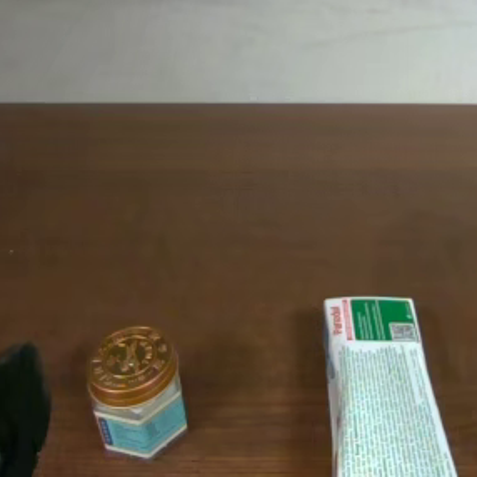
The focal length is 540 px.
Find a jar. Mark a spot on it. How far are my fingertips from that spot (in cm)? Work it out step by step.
Where the fingertips would meet: pixel (307, 370), depth: about 9.5 cm
Jar: pixel (135, 387), depth: about 23.7 cm
Ahead = object depth - fingertip depth = 23.7 - 9.5 = 14.2 cm
Right of the fingertips: about -7.7 cm
Down from the fingertips: about 5.8 cm
Distance = sqrt(ahead^2 + right^2 + down^2) = sqrt(14.2^2 + (-7.7)^2 + 5.8^2) = 17.2 cm
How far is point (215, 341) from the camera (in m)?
0.321
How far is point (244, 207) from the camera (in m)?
0.445
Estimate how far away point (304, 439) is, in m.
0.267
